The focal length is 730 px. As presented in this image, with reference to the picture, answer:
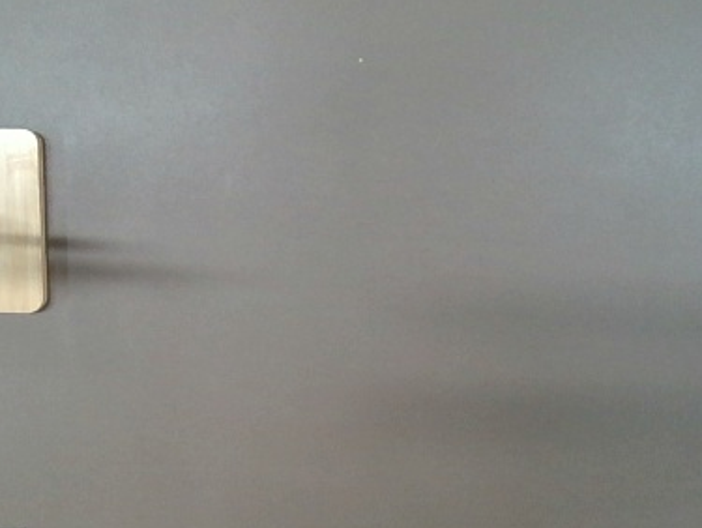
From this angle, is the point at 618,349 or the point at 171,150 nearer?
the point at 171,150

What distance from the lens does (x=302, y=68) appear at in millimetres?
622

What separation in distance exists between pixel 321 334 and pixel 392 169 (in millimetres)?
157

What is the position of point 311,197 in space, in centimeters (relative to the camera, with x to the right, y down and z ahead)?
(-3.5, -5.7, 63.4)

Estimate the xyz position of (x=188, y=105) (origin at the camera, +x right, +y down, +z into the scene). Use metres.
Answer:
(-0.140, -0.135, 0.619)

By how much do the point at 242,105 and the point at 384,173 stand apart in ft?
0.442

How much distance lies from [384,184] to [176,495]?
34.1cm

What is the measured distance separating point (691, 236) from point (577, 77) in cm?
17.2

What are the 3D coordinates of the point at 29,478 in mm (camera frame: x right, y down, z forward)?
(-300, 200, 643)

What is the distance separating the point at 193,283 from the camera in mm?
634

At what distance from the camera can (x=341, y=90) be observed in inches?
24.66

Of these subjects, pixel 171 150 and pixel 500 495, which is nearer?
pixel 171 150

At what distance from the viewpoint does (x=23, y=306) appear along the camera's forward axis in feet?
2.024

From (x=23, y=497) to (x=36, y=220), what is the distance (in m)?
0.261

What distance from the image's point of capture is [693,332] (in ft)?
2.197

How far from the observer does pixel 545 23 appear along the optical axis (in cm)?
63.2

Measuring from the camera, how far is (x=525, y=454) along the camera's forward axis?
2.202 feet

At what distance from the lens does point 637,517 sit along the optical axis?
0.685 metres

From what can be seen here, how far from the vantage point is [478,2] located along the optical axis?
0.627m

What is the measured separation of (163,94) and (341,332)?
0.844 feet

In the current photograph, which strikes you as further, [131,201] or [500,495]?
[500,495]
